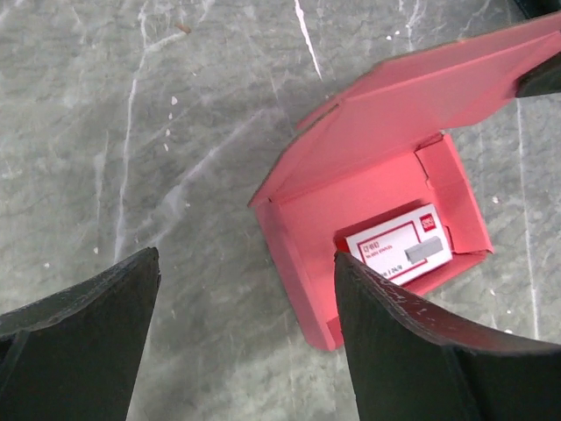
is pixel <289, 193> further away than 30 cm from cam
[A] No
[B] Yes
A
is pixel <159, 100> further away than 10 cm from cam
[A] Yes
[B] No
A
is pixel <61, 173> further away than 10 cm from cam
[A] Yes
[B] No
A
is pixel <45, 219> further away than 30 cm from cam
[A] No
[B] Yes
A
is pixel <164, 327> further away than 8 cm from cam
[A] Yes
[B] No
A
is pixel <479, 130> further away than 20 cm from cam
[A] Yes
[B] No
A
